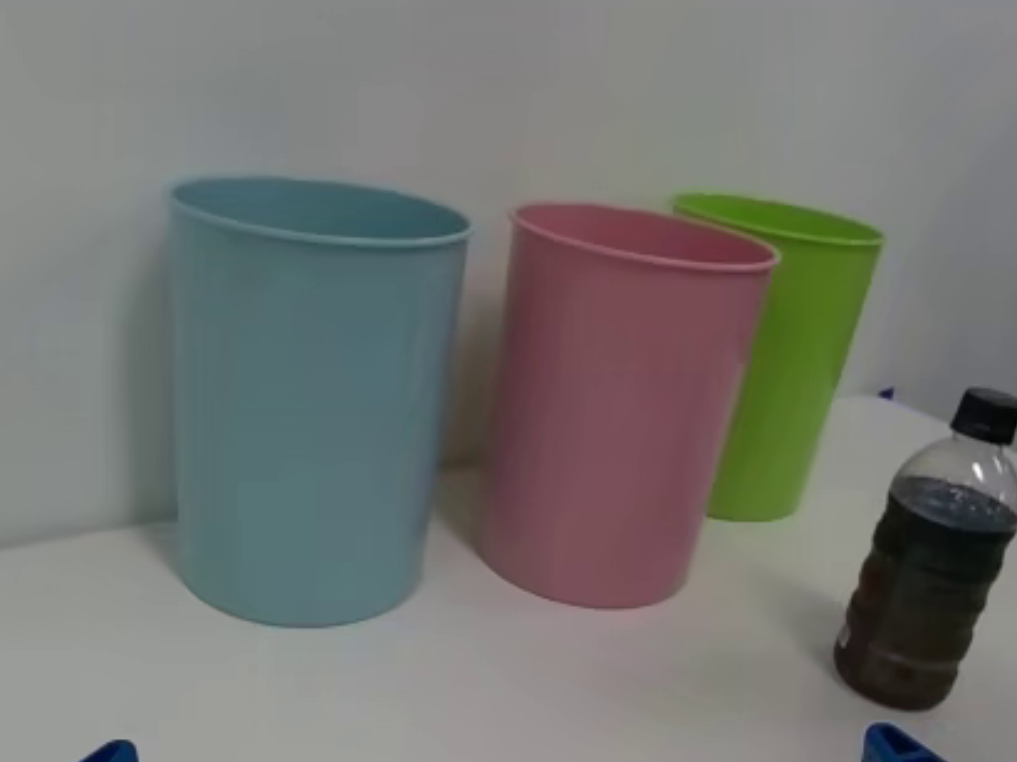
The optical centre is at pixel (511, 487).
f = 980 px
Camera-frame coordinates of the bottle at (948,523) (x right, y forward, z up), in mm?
(211, 468, -17)

